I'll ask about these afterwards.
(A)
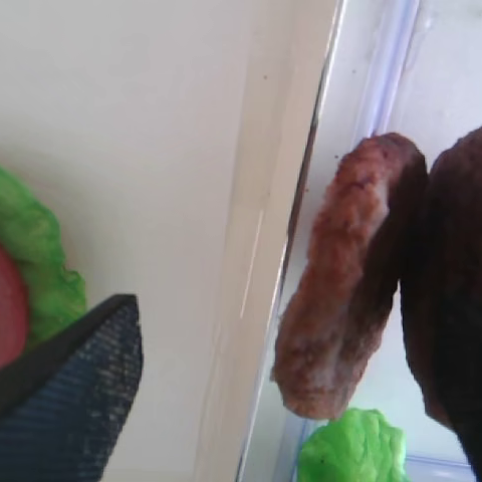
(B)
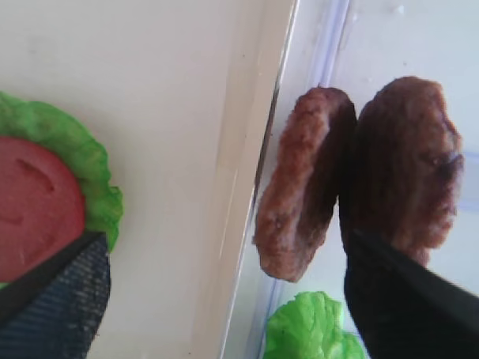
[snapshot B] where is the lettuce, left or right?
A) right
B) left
B) left
